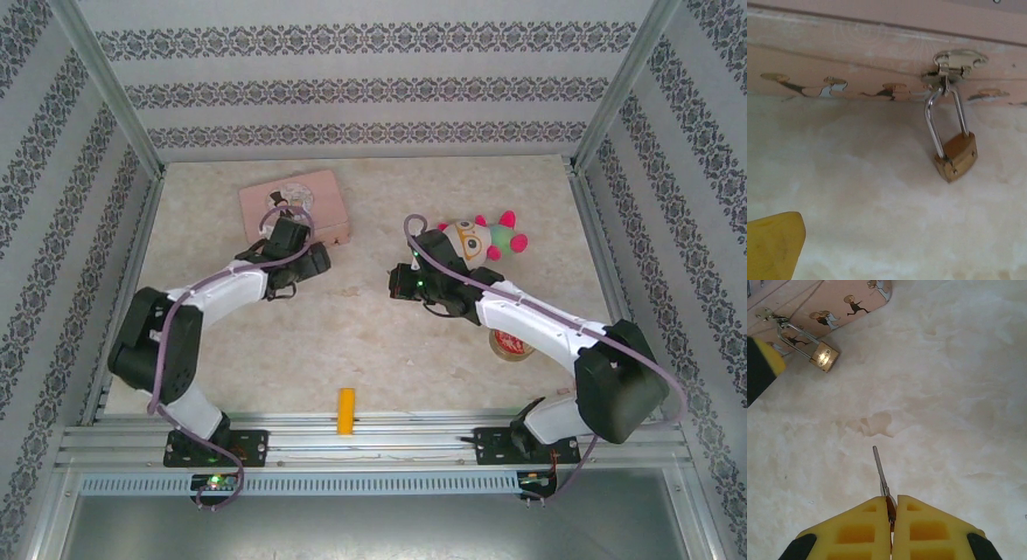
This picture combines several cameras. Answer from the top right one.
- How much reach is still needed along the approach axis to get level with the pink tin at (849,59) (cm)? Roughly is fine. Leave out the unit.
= 3
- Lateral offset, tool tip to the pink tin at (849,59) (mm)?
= left 28
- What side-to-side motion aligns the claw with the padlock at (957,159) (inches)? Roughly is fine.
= right 1
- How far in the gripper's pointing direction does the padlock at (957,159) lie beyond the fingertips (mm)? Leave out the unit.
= 55
